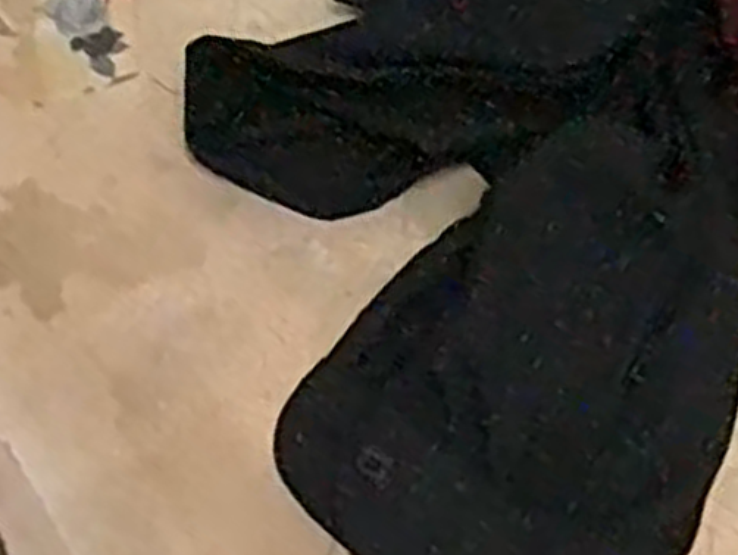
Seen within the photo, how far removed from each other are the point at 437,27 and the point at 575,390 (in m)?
0.162

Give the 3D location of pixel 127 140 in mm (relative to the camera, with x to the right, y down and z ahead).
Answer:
(-100, -56, 458)

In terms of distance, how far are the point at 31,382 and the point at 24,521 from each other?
51mm

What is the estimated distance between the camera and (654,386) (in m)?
0.415

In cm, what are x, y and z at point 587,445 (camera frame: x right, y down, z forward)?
(7.1, 5.4, 40.0)

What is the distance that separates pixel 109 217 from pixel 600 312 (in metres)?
0.186

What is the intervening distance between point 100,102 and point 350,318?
0.142 meters

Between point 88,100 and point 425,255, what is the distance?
0.156 meters

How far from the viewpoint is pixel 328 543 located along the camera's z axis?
0.383m

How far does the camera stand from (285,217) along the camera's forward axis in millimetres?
451

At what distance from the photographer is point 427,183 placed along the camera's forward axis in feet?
1.513

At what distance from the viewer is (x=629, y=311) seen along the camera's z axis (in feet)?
1.395

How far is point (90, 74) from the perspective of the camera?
1.529ft

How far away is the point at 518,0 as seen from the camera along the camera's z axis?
1.566ft

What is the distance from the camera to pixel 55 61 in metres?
0.466

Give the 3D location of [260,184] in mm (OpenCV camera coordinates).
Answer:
(-43, -37, 453)

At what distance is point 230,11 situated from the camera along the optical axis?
0.497m
